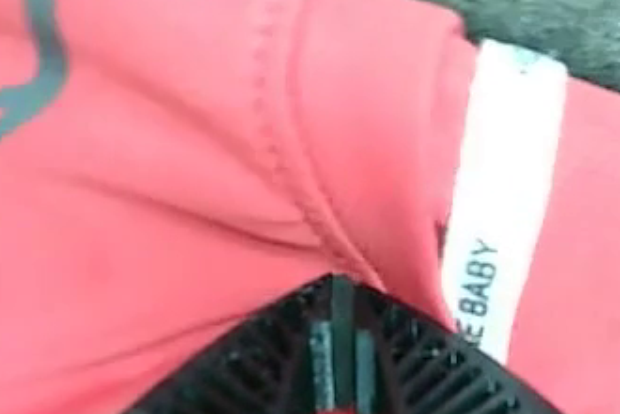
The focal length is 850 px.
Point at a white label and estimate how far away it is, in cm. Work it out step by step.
Position in the image: (491, 194)
Opposite edges: (453, 194), (545, 210)
Size in pixels = sqrt((545 - 453)**2 + (210 - 194)**2) = 93 px
Real size ~ 1.4 cm
Distance from the camera = focal length * real size / size in pixels = 850 * 1.4 / 93 = 12.8 cm
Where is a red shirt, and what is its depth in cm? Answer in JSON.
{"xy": [74, 222], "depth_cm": 12.9}
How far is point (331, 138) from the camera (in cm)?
12.3
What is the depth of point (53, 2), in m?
0.117
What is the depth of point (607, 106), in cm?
12.9
